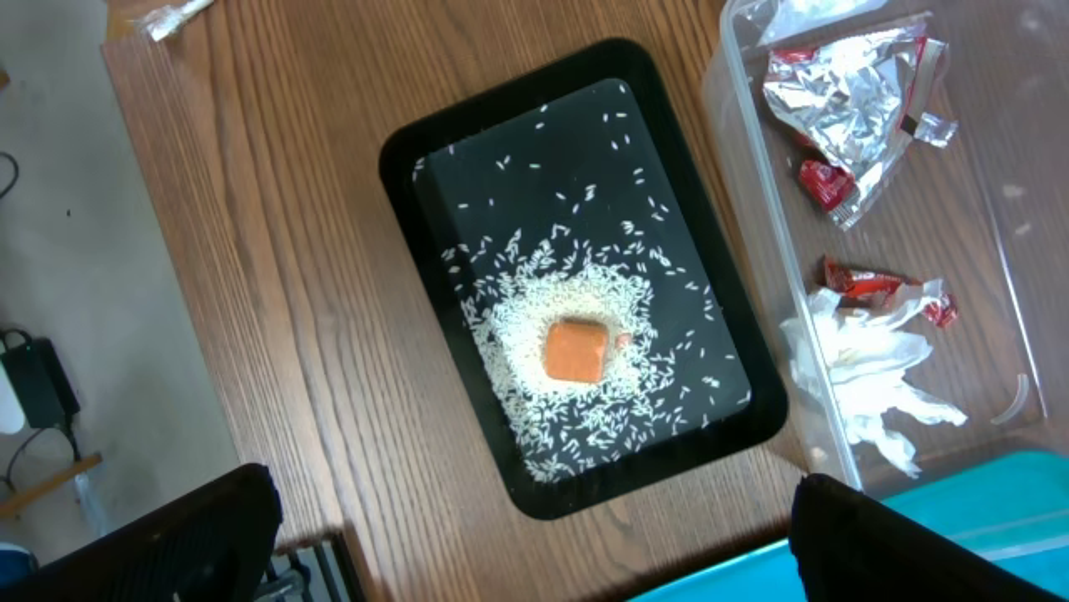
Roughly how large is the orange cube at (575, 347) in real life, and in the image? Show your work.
Real size ≈ 3.7 cm
Opposite edges: (572, 379), (579, 323)
Size in the image = √((579 - 572)² + (379 - 323)²) = 56 px
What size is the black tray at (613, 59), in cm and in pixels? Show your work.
Real size ≈ 29.0 cm
Opposite edges: (503, 85), (661, 478)
Size in the image = √((661 - 503)² + (478 - 85)²) = 424 px
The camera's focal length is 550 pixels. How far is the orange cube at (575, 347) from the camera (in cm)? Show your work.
Distance from the camera = focal length × real size / size in the image = 550 × 3.7 / 56 = 36.3 cm
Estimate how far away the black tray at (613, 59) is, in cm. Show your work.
Distance from the camera = focal length × real size / size in the image = 550 × 29.0 / 424 = 37.6 cm
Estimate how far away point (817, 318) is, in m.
0.335
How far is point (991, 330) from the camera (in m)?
0.361
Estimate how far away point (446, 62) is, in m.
0.383
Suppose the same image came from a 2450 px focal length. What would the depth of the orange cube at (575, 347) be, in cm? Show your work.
Distance from the camera = focal length × real size / size in the image = 2450 × 3.7 / 56 = 161.9 cm
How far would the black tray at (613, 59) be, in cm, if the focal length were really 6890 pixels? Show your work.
Distance from the camera = focal length × real size / size in the image = 6890 × 29.0 / 424 = 471.2 cm
